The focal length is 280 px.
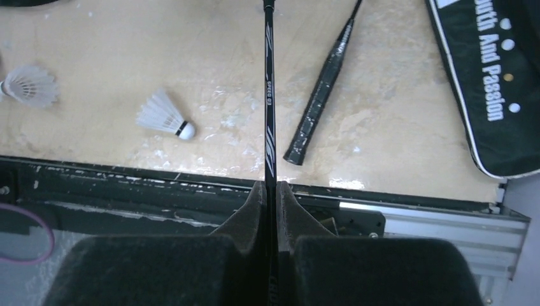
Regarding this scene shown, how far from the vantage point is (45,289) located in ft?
1.636

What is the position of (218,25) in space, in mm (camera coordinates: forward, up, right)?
(393, 189, -81)

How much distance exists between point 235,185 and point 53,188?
0.318 meters

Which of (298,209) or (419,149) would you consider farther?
(419,149)

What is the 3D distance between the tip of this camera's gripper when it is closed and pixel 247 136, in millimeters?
275

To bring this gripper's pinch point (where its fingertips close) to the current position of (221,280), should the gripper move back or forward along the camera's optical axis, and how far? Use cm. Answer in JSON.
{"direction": "back", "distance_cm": 11.6}

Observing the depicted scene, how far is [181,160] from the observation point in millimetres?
436

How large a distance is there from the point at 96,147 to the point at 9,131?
155mm

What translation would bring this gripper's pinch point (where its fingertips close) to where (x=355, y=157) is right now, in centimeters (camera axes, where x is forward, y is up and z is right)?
(25.8, 1.5, 11.9)

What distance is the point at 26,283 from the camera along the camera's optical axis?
50.0cm

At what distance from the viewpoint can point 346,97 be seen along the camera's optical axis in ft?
1.291

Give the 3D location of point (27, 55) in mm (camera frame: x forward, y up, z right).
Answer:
(430, 161, -390)

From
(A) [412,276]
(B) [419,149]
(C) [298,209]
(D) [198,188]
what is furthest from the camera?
(D) [198,188]

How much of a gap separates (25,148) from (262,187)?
531 mm

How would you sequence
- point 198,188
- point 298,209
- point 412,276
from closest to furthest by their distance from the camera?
point 412,276 → point 298,209 → point 198,188

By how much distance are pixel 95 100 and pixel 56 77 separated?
72 mm

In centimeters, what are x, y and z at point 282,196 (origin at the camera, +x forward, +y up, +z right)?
(11.7, -1.6, 0.3)

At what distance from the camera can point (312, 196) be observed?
427 millimetres

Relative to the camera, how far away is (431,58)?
0.373 m

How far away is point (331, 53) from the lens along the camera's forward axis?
1.177 ft

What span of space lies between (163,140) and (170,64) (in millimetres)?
115

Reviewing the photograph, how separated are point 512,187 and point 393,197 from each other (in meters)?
0.179

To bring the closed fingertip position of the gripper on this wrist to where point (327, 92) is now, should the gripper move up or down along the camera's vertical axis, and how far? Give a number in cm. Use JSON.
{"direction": "up", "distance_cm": 10.2}

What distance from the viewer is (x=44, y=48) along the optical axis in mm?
425

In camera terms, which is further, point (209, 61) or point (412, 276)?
point (209, 61)

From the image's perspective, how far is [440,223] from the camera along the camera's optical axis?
0.408m
